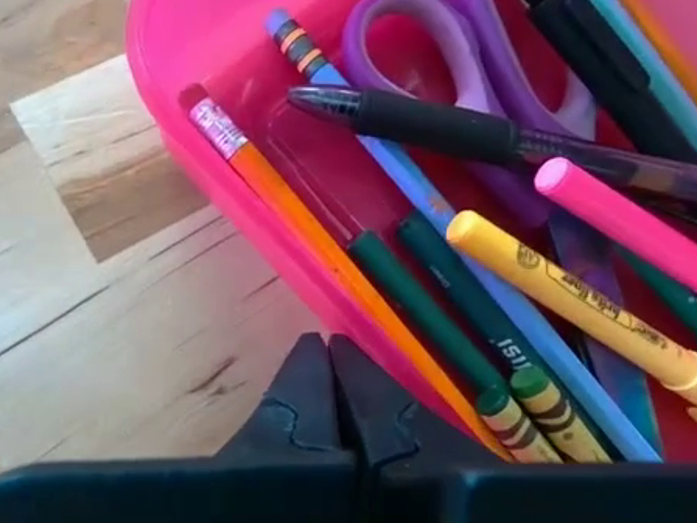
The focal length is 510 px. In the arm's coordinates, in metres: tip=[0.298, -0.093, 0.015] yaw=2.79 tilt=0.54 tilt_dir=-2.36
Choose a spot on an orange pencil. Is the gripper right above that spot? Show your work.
Orange pencil: at (316, 246)
Spot straight below the gripper: (311, 360)
Error right in the image ≈ -0.005 m
Error up in the image ≈ 0.025 m
Image right, in the arm's axes = (cos(yaw), sin(yaw)) = (cos(2.79), sin(2.79)) = (-0.939, 0.344)
Image up, in the arm's axes = (-sin(yaw), cos(yaw)) = (-0.344, -0.939)
Move = error right × image right + error up × image up = -0.005 × (-0.939, 0.344) + 0.025 × (-0.344, -0.939) = (-0.004, -0.025) m
Target = tip + move = (0.298, -0.093) + (-0.004, -0.025) = (0.294, -0.118) m
Length of the move = √((-0.004)² + (-0.025)²) = 0.025 m
Lined up (within 0.02 m)? 0.025 ≥ 0.02, so no
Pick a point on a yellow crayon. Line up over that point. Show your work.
Yellow crayon: at (581, 302)
Spot straight below the gripper: (311, 360)
Error right in the image ≈ 0.051 m
Error up in the image ≈ 0.013 m
Image right, in the arm's axes = (cos(yaw), sin(yaw)) = (cos(2.79), sin(2.79)) = (-0.939, 0.344)
Image up, in the arm's axes = (-sin(yaw), cos(yaw)) = (-0.344, -0.939)
Move = error right × image right + error up × image up = 0.051 × (-0.939, 0.344) + 0.013 × (-0.344, -0.939) = (-0.052, 0.005) m
Target = tip + move = (0.298, -0.093) + (-0.052, 0.005) = (0.246, -0.088) m
Length of the move = √((-0.052)² + 0.005²) = 0.052 m
Lined up to begin with (within 0.02 m)? 0.052 ≥ 0.02, so no
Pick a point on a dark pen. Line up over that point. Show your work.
Dark pen: at (489, 139)
Spot straight below the gripper: (311, 360)
Error right in the image ≈ 0.033 m
Error up in the image ≈ 0.049 m
Image right, in the arm's axes = (cos(yaw), sin(yaw)) = (cos(2.79), sin(2.79)) = (-0.939, 0.344)
Image up, in the arm's axes = (-sin(yaw), cos(yaw)) = (-0.344, -0.939)
Move = error right × image right + error up × image up = 0.033 × (-0.939, 0.344) + 0.049 × (-0.344, -0.939) = (-0.048, -0.035) m
Target = tip + move = (0.298, -0.093) + (-0.048, -0.035) = (0.250, -0.128) m
Length of the move = √((-0.048)² + (-0.035)²) = 0.059 m
Lined up to begin with (within 0.02 m)? 0.059 ≥ 0.02, so no
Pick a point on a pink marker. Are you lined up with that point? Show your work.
Pink marker: at (651, 238)
Spot straight below the gripper: (311, 360)
Error right in the image ≈ 0.064 m
Error up in the image ≈ 0.027 m
Image right, in the arm's axes = (cos(yaw), sin(yaw)) = (cos(2.79), sin(2.79)) = (-0.939, 0.344)
Image up, in the arm's axes = (-sin(yaw), cos(yaw)) = (-0.344, -0.939)
Move = error right × image right + error up × image up = 0.064 × (-0.939, 0.344) + 0.027 × (-0.344, -0.939) = (-0.069, -0.003) m
Target = tip + move = (0.298, -0.093) + (-0.069, -0.003) = (0.229, -0.096) m
Length of the move = √((-0.069)² + (-0.003)²) = 0.069 m
Lined up (within 0.02 m)? 0.069 ≥ 0.02, so no
